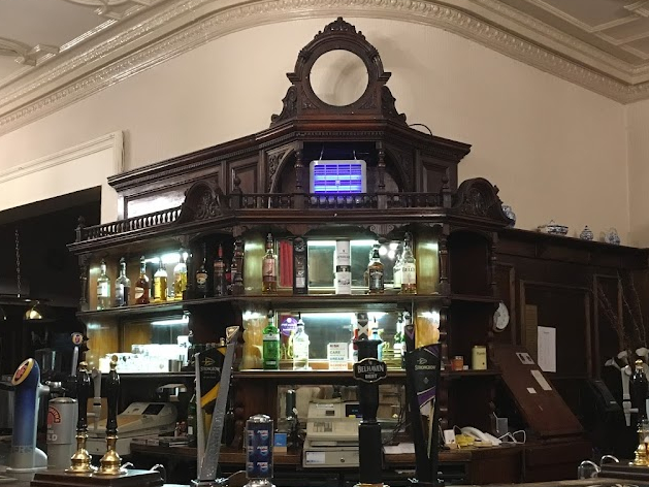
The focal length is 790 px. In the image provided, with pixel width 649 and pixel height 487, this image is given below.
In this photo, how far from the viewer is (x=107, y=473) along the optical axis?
111 inches

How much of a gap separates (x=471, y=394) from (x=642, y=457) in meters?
2.21

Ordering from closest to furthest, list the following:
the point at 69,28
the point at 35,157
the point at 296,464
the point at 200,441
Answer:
the point at 200,441 < the point at 296,464 < the point at 69,28 < the point at 35,157

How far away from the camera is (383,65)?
5.70m

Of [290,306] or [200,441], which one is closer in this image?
[200,441]

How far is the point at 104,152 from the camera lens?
7.05 meters

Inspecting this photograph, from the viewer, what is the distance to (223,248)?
5534mm

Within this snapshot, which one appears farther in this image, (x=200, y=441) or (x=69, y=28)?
(x=69, y=28)

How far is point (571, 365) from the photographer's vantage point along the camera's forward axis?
21.8 feet

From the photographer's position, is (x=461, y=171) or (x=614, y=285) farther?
(x=614, y=285)

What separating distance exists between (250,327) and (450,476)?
1.57m

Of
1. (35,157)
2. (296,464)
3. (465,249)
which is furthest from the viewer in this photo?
(35,157)

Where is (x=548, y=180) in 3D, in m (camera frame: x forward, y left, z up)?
(6.73, -1.90, 0.54)

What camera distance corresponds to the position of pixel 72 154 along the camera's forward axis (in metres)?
7.41

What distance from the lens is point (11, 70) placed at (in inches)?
300

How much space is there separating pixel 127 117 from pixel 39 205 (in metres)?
1.79

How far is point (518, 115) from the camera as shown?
6.58m

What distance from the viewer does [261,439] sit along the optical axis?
287 centimetres

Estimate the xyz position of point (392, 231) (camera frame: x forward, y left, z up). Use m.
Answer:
(5.15, -0.44, 0.08)

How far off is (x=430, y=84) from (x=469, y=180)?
94 centimetres

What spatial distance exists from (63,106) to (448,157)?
157 inches

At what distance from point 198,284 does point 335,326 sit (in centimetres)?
103

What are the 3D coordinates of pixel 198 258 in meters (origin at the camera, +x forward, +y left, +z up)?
(5.67, 0.90, -0.11)
